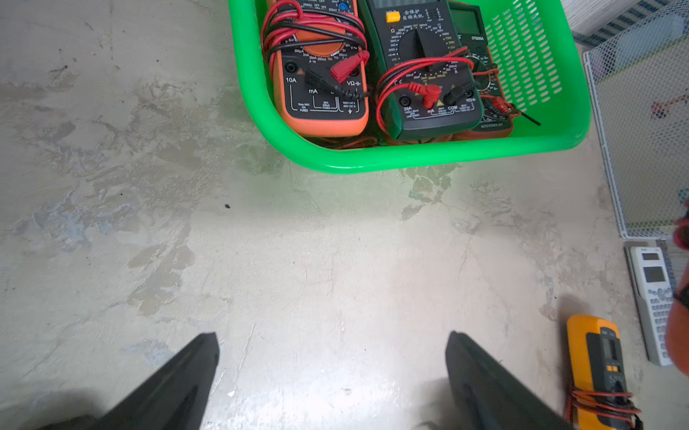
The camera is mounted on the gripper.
What's the spacing between the jaw tips and the green basket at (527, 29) in cm? Leave out the unit.

41.3

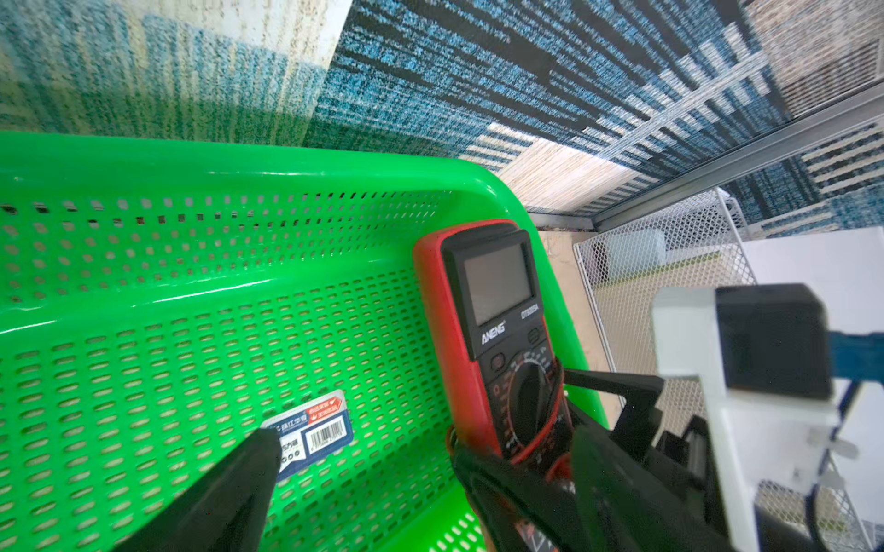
What's the spacing between the jaw tips and the blue-and-white label in cm? Leave out the unit.

13.7

